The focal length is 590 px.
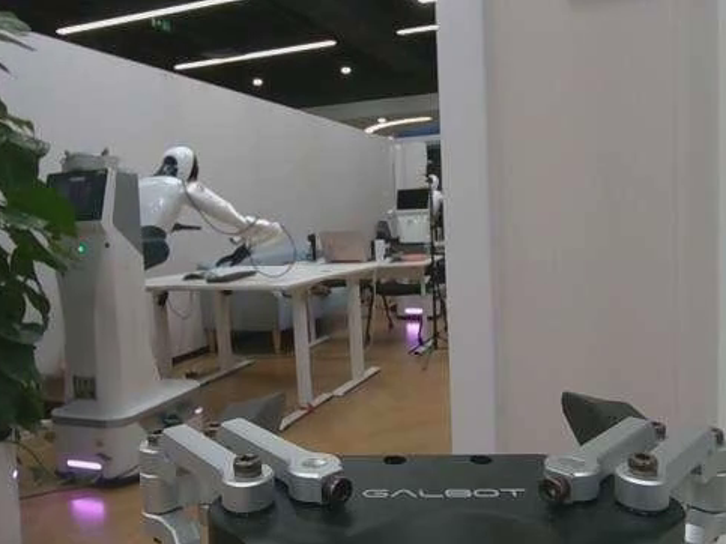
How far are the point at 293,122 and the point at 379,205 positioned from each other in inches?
63.28

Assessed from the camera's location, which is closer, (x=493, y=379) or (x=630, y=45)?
(x=630, y=45)

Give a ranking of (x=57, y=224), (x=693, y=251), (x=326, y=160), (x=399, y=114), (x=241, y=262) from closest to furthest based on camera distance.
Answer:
1. (x=693, y=251)
2. (x=57, y=224)
3. (x=241, y=262)
4. (x=326, y=160)
5. (x=399, y=114)

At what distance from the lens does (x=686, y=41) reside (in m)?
0.56

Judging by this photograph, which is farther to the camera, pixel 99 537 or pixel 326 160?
pixel 326 160

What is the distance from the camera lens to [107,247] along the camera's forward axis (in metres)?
2.40

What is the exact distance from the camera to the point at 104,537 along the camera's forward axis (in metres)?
2.06

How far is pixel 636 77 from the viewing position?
0.59 meters

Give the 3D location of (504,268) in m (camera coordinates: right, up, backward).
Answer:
(0.161, 0.004, -0.666)

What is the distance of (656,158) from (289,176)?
5.20 m

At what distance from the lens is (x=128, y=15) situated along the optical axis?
6592 millimetres

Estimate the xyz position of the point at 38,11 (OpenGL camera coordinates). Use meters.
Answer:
(-3.707, 2.987, -6.911)

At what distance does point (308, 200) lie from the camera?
5887 millimetres

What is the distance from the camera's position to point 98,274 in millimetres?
2430

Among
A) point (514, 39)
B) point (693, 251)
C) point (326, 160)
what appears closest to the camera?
point (693, 251)

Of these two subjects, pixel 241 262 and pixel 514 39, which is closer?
pixel 514 39

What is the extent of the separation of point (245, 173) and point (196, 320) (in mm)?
1348

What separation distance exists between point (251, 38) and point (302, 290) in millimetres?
5195

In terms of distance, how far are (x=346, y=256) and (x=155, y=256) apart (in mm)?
1935

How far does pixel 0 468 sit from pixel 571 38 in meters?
2.04

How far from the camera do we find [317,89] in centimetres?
710.8

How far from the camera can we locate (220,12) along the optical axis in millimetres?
7229

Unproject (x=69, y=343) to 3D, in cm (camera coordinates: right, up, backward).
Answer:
(-121.1, -29.6, -250.8)
